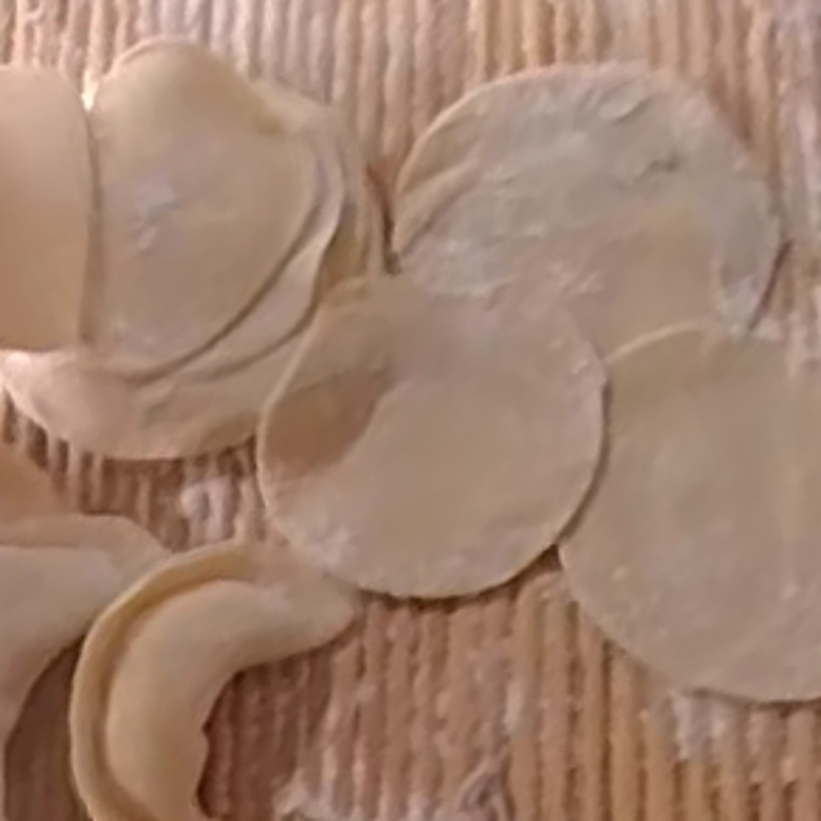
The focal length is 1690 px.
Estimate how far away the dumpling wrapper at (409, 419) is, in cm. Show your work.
Endpoints: (256, 438), (604, 438)
True size ~ 5.8 cm
Size in the image = 604 - 256 = 348 px
Distance from the camera = focal length * true size / size in the image = 1690 * 5.8 / 348 = 28.2 cm
